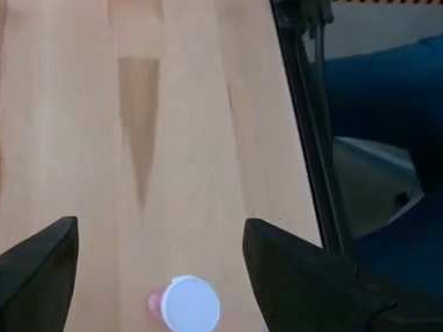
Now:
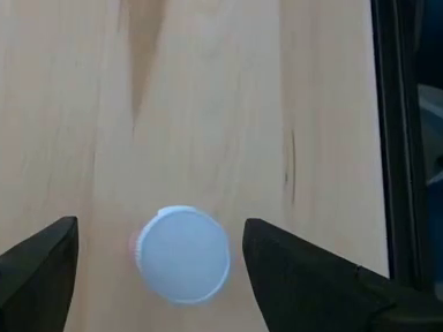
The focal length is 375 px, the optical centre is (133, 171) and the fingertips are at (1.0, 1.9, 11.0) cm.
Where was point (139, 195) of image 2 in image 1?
[152, 270]
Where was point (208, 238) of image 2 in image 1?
[208, 296]
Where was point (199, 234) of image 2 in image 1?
[202, 295]
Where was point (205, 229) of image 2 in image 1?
[206, 292]
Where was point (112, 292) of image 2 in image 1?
out of view
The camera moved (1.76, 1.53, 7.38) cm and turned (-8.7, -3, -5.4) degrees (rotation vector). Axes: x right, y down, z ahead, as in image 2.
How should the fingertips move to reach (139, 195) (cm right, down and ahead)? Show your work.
In image 1: (152, 270)
Lens distortion: small
Corrected for the turn = (152, 270) rotated by (8.7, 3, 5.4) degrees = (164, 214)
Disparity in x = 164 − 139 = 25 px
Pixels from centre = 164 − 133 = 31 px
Depth = (focal length × move right − pixels from centre × move ahead) / disparity = (375 × 1.76 − 31 × 7.38) / 25 = (660 − 228.78) / 25 = 431.22 / 25 = 17.2 cm
Right of the camera = (x − centre x) × depth / focal length = (139 − 133) × 17.2 / 375 = 0.3 cm
Down from the camera = (y − centre y) × depth / focal length = (195 − 171) × 17.2 / 375 = 1.1 cm
Offset = (right, down, depth) − fingertips = (0.3, 1.1, 17.2) − (1.0, 1.9, 11.0) = (-0.7, -0.8, 6.2) cm
Between the fingers? no
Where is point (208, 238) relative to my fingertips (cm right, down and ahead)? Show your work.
In image 1: (208, 296)
Lens distortion: small
Corrected for the turn = (208, 296) rotated by (8.7, 3, 5.4) degrees = (216, 244)
Disparity in x = 216 − 208 = 8 px, too small to triangulate
Depth by eye ≈ 10.8 cm
Right of the camera = (x − centre x) × depth / focal length = (208 − 133) × 10.8 / 375 = 2.2 cm
Down from the camera = (y − centre y) × depth / focal length = (238 − 171) × 10.8 / 375 = 1.9 cm
Offset = (right, down, depth) − fingertips = (2.2, 1.9, 10.8) − (1.0, 1.9, 11.0) = (1.2, 0.0, -0.2) cm
Between the fingers? yes
